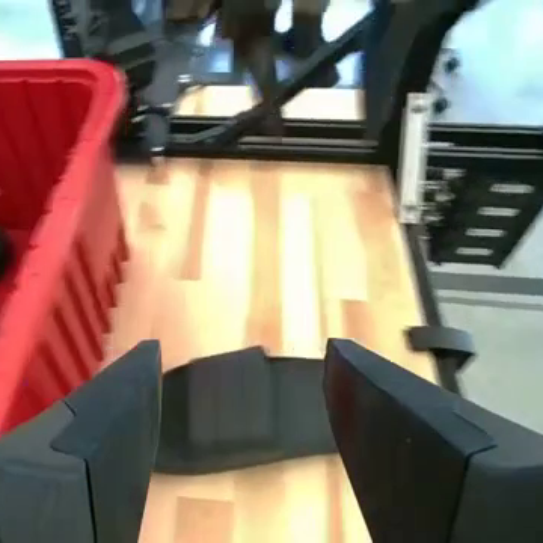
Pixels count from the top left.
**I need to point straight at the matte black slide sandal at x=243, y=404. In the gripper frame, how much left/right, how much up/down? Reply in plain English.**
The alignment correction needed for the matte black slide sandal at x=243, y=404 in the gripper's frame is 2.3cm to the right and 17.0cm down.

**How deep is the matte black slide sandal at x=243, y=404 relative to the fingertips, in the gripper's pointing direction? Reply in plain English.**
The fingertips would draw even with the matte black slide sandal at x=243, y=404 after a forward move of 22.9cm.

